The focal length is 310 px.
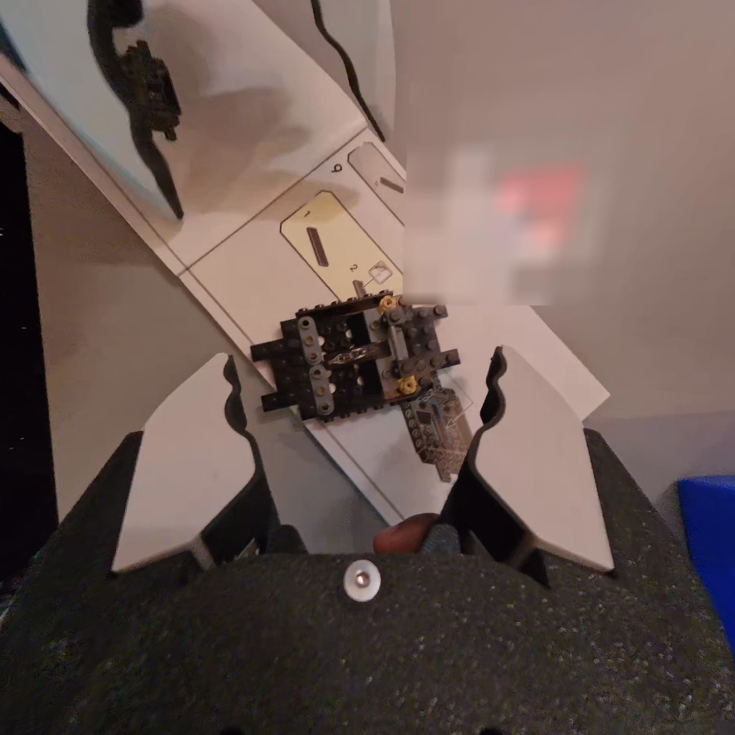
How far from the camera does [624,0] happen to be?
0.591 ft

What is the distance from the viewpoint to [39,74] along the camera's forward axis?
0.318ft

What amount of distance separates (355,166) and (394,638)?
191 mm

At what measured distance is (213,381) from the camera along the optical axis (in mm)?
101

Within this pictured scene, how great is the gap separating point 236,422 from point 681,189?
0.846ft

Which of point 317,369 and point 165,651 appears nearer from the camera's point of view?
point 165,651

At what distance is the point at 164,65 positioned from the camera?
16.5cm

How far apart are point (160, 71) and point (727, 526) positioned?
1.164ft

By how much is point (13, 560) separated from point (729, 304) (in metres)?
0.511

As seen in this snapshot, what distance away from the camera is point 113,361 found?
0.505 ft

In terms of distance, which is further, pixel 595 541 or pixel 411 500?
pixel 411 500

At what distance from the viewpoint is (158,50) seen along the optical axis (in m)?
0.166

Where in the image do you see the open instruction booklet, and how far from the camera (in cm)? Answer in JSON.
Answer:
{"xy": [246, 278], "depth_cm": 15.9}

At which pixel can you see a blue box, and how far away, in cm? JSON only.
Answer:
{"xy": [708, 537], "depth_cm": 14.6}

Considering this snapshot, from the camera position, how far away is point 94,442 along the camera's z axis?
0.495ft

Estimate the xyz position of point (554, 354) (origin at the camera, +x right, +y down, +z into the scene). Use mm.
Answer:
(99, -7, 163)

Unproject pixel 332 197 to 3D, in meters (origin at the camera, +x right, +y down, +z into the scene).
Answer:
(-0.018, -0.090, 0.164)

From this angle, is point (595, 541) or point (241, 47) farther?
point (241, 47)

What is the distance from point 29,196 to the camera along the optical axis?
0.519ft
